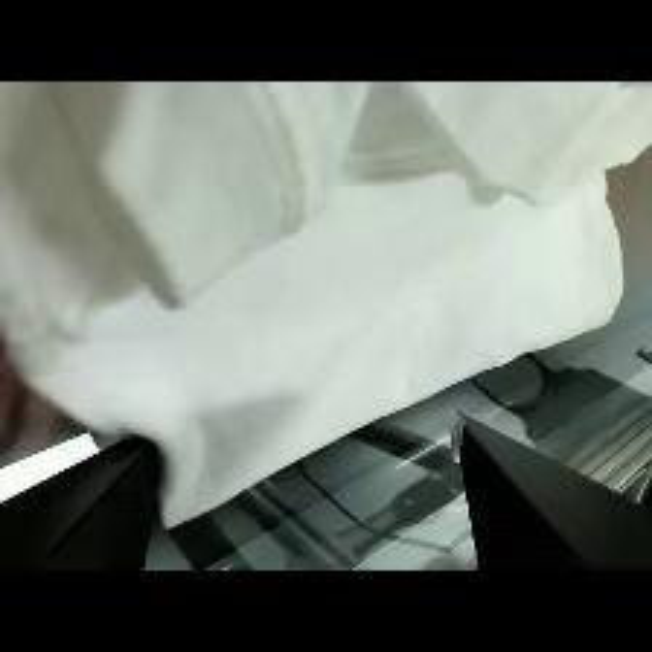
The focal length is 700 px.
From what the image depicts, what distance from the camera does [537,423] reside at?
0.378m

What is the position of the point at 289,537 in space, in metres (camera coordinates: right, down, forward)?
(-0.005, 0.071, 0.248)

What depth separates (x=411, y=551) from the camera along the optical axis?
1.078 feet

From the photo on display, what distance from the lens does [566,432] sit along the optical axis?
41.9 centimetres

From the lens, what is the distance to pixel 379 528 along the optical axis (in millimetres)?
295

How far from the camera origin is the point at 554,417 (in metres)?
0.394

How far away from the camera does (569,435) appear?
16.76 inches

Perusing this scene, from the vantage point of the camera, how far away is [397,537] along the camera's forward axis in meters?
0.310

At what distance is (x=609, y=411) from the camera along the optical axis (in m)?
0.459

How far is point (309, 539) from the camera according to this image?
0.851 feet
